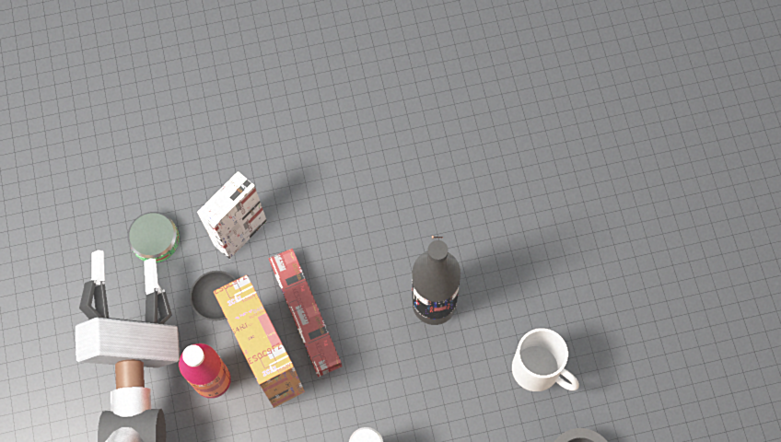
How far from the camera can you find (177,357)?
1.906 metres

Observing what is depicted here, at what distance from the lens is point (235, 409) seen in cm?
198.3

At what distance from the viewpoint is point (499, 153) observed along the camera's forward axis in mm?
2126

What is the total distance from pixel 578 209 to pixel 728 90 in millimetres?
364

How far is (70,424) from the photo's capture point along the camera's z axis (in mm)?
1979

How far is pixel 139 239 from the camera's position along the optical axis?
2047mm

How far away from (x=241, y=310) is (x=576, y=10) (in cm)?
87.4

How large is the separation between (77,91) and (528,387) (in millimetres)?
976

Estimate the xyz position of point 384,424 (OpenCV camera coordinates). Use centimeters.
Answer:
(-1.0, 33.7, 197.0)

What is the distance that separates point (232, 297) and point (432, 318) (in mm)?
347

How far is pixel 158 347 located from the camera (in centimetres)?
188.4

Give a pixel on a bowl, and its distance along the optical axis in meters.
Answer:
(206, 296), 2.044 meters

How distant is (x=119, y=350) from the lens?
5.987 ft

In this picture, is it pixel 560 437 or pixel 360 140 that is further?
pixel 360 140

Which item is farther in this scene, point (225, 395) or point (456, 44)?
point (456, 44)

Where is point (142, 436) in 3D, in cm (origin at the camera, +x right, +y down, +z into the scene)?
(-37.5, 32.6, 179.6)

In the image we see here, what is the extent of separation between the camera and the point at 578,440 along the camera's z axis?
1.938 meters

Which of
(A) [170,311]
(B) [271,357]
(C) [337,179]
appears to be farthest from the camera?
(C) [337,179]
